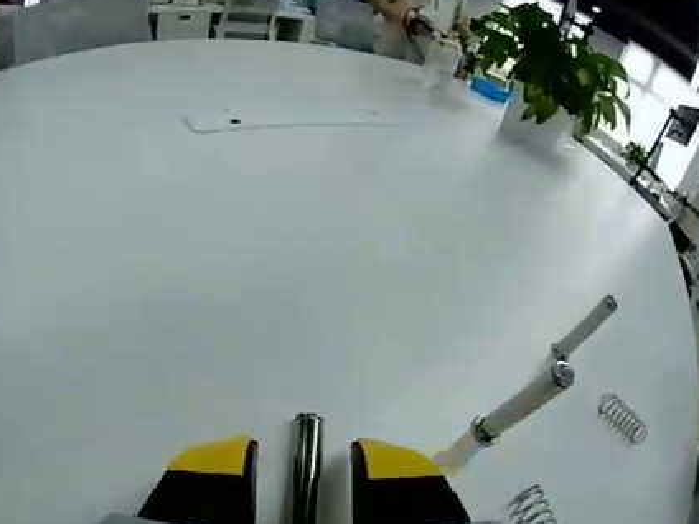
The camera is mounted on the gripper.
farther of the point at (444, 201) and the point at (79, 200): point at (444, 201)
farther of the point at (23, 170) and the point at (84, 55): point at (84, 55)
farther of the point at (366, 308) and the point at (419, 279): point at (419, 279)
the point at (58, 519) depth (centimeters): 6.5
